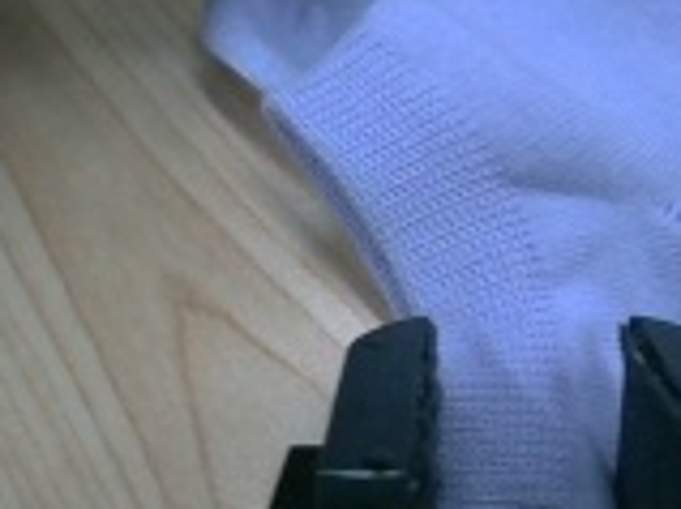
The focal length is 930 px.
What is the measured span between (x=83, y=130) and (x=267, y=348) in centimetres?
4.9

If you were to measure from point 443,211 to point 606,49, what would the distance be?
30 mm

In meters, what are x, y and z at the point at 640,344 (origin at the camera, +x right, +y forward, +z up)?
(0.029, 0.086, -0.009)

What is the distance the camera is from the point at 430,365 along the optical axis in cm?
8.7

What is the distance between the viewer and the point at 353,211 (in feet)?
0.325

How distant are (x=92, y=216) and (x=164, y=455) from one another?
0.130 feet

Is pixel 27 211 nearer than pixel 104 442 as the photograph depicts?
No

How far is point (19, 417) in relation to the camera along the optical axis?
0.122 m

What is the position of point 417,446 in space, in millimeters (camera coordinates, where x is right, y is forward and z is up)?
(6, 73, -15)

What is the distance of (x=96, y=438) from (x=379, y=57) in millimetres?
59

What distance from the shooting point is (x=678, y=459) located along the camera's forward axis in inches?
2.89

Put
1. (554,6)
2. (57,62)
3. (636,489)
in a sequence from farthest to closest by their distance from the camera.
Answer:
1. (57,62)
2. (554,6)
3. (636,489)

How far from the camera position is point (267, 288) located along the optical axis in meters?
0.128

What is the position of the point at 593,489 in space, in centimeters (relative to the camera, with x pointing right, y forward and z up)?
(2.5, 8.7, -2.3)

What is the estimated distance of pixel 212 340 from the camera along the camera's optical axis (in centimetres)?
12.5

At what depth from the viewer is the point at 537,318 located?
0.094 m

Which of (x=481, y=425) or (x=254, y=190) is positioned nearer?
(x=481, y=425)

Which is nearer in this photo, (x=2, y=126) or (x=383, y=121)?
(x=383, y=121)

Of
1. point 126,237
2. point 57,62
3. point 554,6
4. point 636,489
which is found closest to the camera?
point 636,489

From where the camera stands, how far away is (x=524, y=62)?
0.345 ft

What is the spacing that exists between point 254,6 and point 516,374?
7.8cm

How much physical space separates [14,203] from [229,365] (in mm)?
43

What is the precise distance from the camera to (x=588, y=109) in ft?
0.329
